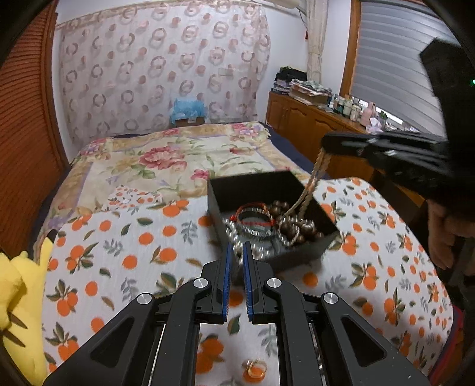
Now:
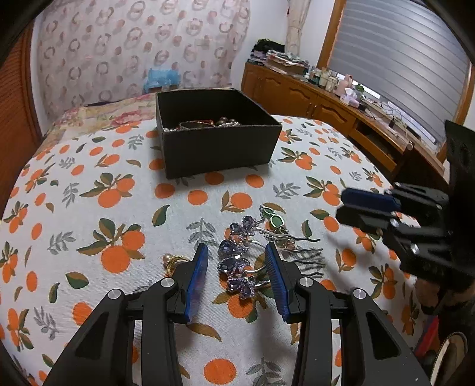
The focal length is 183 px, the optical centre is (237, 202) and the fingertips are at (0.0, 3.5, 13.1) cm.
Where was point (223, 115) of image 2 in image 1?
[275, 197]
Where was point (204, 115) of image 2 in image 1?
[256, 197]
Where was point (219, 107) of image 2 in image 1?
[270, 188]
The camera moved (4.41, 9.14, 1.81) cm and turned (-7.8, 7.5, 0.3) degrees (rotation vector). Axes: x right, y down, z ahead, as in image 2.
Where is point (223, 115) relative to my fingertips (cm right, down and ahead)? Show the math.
Same point in image 1: (275, 197)
Lens distortion: too large to triangulate
Estimated depth ≈ 27.0 cm
Right of the camera ≈ -2.3 cm
Down from the camera ≈ -14.0 cm
From the fingertips = (right, down, depth) - fingertips = (-2.3, -14.0, 27.0) - (0.0, 3.5, 13.1) = (-2.3, -17.5, 13.9) cm
Is that point where the fingertips would close? no
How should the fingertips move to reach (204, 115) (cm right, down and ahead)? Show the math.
Same point in image 1: (256, 197)
Lens distortion: too large to triangulate
Estimated depth ≈ 25.9 cm
Right of the camera ≈ -5.1 cm
Down from the camera ≈ -13.4 cm
From the fingertips = (right, down, depth) - fingertips = (-5.1, -13.4, 25.9) - (0.0, 3.5, 13.1) = (-5.1, -16.9, 12.8) cm
Is that point where the fingertips would close? no
